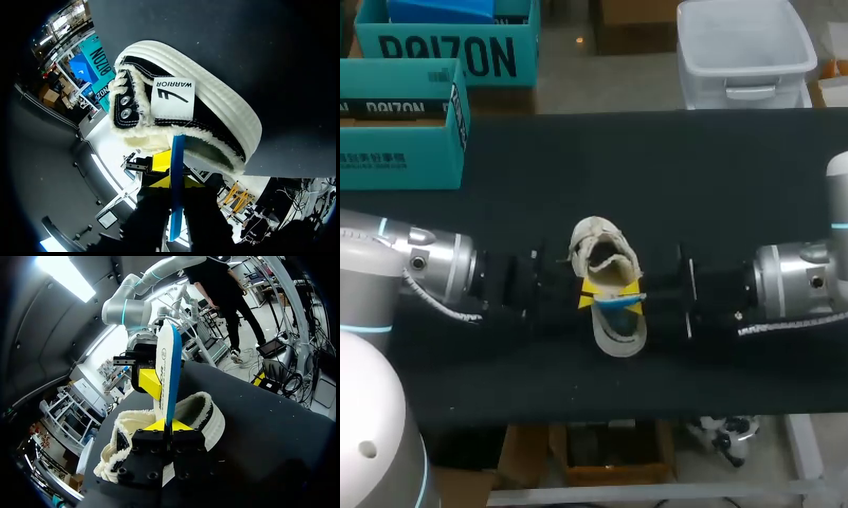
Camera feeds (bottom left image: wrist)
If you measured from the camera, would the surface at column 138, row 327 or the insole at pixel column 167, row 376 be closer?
The closer one is the insole at pixel column 167, row 376.
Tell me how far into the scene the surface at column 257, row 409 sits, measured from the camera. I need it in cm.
Depth: 11.3 cm.
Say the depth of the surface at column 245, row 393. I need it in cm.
The camera is 14.6 cm from the surface at column 245, row 393.
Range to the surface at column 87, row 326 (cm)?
328.6 cm or so.
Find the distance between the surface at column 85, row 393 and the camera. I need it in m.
About 3.241 m from the camera.
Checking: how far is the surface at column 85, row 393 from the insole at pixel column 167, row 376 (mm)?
Close to 4455 mm.
